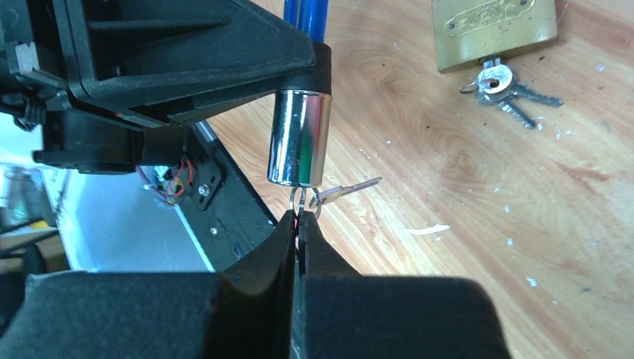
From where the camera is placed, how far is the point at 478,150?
0.22 meters

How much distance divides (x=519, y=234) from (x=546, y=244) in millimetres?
14

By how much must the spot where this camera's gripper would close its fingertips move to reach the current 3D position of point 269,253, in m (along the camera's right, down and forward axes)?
(-0.007, 0.003, -0.055)

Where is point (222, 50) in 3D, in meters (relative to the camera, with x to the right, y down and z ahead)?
(-0.035, -0.048, 0.122)

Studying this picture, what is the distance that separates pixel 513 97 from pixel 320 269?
0.19m

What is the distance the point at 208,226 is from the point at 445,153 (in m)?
0.29

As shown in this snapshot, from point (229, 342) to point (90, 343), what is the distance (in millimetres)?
16

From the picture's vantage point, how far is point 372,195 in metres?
0.27

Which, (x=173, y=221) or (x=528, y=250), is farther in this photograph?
(x=173, y=221)

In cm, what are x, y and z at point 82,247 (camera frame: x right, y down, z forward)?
(-50.9, 15.3, 70.0)

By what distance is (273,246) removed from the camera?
3.94 inches

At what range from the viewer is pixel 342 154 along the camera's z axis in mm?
283

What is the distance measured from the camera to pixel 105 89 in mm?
108

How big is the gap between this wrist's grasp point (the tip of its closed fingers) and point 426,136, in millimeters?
135

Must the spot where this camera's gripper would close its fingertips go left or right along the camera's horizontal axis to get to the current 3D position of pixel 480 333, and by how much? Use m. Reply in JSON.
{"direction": "right", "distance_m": 0.022}

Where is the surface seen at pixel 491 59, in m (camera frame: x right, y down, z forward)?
(0.112, -0.074, 0.200)

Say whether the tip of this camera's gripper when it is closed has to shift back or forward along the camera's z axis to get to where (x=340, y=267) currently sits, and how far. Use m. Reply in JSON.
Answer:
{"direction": "back", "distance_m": 0.065}

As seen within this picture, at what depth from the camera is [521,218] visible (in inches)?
7.93

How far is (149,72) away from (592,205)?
23.5 cm

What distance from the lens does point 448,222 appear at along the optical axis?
0.23 m

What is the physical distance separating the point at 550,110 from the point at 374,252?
15.6 cm

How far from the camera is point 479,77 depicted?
0.21 metres

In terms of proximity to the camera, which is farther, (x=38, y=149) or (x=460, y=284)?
(x=38, y=149)

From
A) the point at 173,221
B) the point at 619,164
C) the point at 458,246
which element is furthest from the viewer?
the point at 173,221

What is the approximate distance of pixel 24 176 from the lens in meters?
1.05

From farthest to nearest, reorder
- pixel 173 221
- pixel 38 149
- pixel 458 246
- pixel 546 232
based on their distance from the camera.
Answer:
pixel 173 221 > pixel 38 149 > pixel 458 246 > pixel 546 232

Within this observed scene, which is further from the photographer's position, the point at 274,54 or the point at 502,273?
the point at 502,273
